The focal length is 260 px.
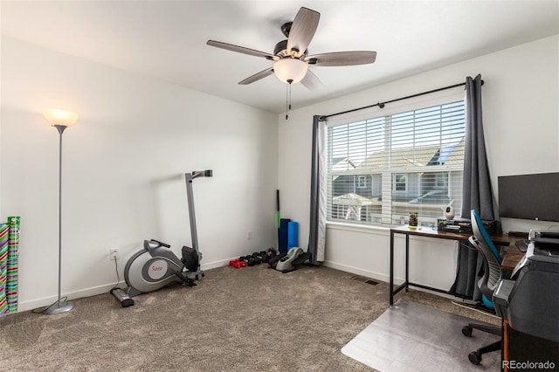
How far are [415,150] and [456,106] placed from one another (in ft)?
2.04

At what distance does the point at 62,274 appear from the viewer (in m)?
2.70

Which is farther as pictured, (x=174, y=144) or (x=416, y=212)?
(x=174, y=144)

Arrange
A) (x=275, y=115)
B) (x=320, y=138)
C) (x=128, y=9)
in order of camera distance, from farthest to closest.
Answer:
(x=275, y=115)
(x=320, y=138)
(x=128, y=9)

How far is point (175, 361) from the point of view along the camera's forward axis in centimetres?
179

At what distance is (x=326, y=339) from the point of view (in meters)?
2.06

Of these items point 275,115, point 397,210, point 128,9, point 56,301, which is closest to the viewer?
point 128,9

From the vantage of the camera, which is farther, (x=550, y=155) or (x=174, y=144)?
(x=174, y=144)

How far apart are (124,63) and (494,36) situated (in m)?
3.66

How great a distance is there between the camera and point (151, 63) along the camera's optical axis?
2.89 metres

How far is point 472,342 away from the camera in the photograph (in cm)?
202

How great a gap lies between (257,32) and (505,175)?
106 inches

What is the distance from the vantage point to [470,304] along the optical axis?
2.65m

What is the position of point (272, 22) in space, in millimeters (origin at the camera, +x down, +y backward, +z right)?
(-1329, -2143, -53)

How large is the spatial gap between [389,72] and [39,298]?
4387 mm

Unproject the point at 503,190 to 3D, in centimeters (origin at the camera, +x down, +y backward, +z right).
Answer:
(4, -240, 204)

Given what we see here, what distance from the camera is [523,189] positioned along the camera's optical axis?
2277mm

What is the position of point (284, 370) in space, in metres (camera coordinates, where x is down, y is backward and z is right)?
(1.19, -1.70, 0.03)

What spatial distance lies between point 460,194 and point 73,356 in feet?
12.3

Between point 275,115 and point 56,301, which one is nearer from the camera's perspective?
point 56,301

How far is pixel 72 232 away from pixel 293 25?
290 centimetres

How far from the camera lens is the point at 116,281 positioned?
3.03m

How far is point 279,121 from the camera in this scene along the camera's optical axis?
4.82 m
